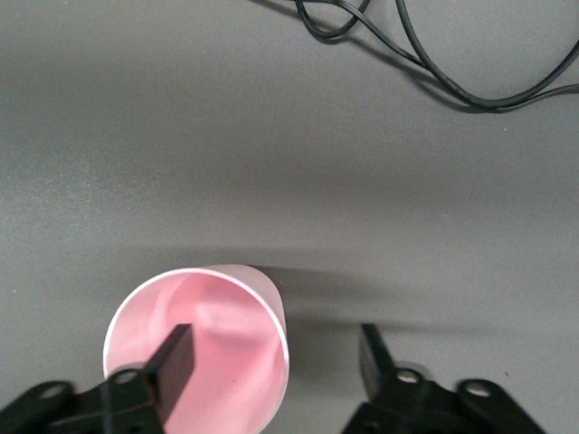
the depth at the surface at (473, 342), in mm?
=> 217
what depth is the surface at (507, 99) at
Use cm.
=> 21.4
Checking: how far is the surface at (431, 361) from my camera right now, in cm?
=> 21.8
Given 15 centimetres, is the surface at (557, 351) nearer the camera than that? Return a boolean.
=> False
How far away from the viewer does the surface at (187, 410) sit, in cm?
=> 15.5
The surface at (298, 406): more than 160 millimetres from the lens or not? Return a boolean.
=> True
